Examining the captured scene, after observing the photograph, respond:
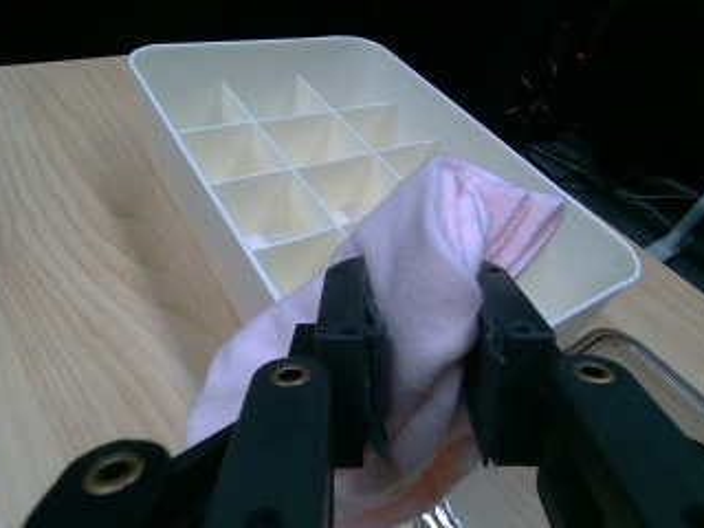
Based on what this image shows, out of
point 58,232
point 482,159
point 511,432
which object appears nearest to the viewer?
point 511,432

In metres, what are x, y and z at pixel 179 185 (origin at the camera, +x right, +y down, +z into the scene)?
(-0.104, -0.047, 0.293)

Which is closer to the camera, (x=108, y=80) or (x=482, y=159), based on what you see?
(x=482, y=159)

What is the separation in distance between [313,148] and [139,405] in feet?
0.723

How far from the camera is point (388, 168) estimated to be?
322mm

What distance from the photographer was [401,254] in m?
0.091

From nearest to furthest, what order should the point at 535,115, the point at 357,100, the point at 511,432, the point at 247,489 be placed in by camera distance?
the point at 247,489, the point at 511,432, the point at 357,100, the point at 535,115

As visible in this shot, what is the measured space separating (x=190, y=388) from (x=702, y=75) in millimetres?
1766

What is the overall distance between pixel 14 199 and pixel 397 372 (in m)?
0.322

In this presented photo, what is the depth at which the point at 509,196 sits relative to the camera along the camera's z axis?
0.320ft

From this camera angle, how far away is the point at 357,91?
0.413 m

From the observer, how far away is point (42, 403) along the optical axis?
225 mm

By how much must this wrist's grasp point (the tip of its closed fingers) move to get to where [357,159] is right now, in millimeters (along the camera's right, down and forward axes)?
(-9, -77, 212)

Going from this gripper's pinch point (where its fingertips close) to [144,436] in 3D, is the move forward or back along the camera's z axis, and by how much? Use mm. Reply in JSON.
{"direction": "forward", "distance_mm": 111}

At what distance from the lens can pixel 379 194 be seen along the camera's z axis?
337 mm

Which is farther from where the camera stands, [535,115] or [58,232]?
[535,115]

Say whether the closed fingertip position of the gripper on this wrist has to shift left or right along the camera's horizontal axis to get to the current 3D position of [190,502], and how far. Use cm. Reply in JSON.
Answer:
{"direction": "left", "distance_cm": 3.4}

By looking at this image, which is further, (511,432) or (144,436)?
(144,436)

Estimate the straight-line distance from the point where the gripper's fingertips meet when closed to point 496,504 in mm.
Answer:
169

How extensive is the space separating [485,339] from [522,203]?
0.036 metres

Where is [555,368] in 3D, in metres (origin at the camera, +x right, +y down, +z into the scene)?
(0.029, 0.015, 0.066)

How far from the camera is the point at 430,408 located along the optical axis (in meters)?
0.085

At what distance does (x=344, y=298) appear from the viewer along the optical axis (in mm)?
83

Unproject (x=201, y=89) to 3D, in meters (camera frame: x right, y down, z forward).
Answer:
(-0.110, -0.128, 0.353)

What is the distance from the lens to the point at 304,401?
6.1 cm

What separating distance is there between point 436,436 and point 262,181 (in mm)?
236

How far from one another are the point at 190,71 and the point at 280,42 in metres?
0.072
